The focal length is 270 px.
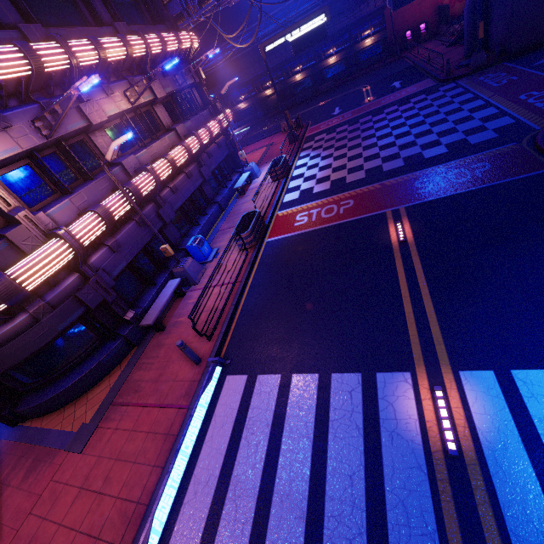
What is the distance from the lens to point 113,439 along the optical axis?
7688 mm

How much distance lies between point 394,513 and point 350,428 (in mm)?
1425

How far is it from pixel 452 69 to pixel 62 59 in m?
25.3

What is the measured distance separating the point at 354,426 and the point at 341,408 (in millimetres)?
443

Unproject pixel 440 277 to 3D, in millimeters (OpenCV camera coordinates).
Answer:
(4623, 151, 7453)

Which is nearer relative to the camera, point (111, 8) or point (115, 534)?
point (115, 534)

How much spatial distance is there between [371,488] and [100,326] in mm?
9555

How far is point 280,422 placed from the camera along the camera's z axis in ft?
20.6

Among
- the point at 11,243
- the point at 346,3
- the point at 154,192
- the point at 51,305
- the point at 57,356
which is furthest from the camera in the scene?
the point at 346,3

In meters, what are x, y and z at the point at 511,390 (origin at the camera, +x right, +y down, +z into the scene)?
(4.39, 2.18, 4.99)

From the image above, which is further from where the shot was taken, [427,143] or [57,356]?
[427,143]

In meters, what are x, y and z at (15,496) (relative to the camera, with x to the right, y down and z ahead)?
(-7.17, 6.29, 7.61)

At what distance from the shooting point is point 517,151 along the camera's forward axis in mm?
10211

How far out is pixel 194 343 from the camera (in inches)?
368

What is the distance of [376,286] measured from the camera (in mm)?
8172

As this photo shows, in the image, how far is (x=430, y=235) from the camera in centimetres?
883

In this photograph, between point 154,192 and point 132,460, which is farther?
point 154,192

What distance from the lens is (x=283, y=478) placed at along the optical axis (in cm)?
544

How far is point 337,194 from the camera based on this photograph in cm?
1369

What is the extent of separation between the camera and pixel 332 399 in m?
6.21

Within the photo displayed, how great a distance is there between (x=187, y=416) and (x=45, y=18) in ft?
50.8

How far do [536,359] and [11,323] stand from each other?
520 inches

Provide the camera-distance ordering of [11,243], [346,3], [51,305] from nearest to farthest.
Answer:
[11,243] < [51,305] < [346,3]
